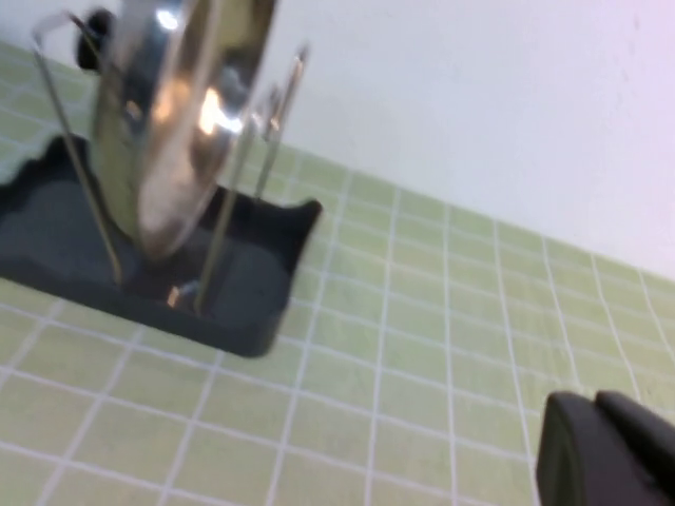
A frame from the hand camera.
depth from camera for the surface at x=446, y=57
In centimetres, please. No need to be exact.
The surface at x=446, y=57 sits about 53 centimetres away.
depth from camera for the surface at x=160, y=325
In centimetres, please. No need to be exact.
The surface at x=160, y=325 sits about 37 centimetres away.
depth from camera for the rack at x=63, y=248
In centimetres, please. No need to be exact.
The rack at x=63, y=248 sits about 40 centimetres away.
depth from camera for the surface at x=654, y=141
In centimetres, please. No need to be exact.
The surface at x=654, y=141 sits about 54 centimetres away.
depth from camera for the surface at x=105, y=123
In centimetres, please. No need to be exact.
The surface at x=105, y=123 sits about 28 centimetres away.
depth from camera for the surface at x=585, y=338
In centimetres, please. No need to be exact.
The surface at x=585, y=338 sits about 50 centimetres away.
